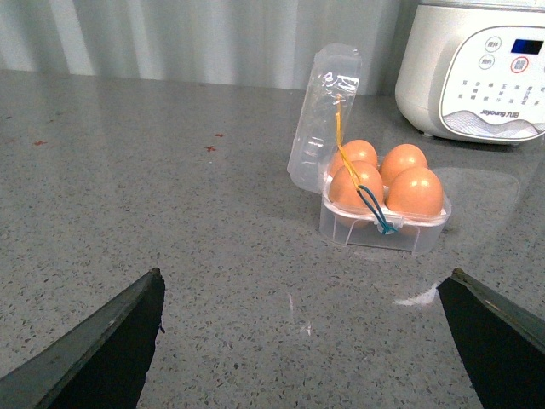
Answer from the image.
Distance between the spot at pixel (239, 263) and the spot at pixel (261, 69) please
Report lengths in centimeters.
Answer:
~56.7 centimeters
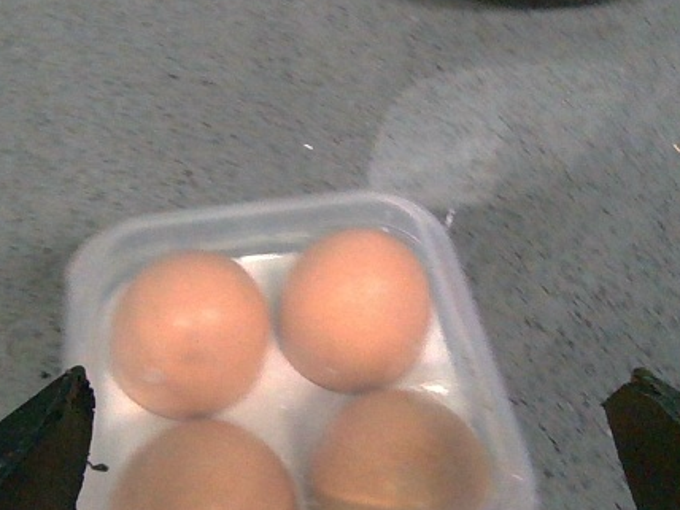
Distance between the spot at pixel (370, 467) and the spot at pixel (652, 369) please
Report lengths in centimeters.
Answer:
~13.6 centimeters
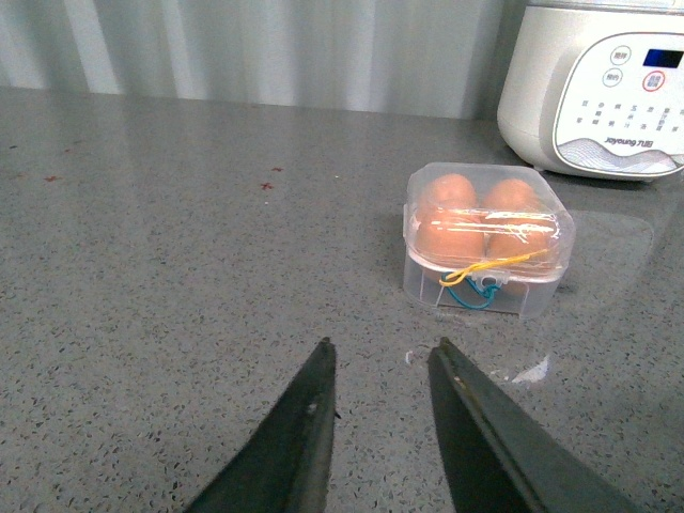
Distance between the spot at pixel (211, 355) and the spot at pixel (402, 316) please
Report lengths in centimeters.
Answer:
~11.7 centimeters
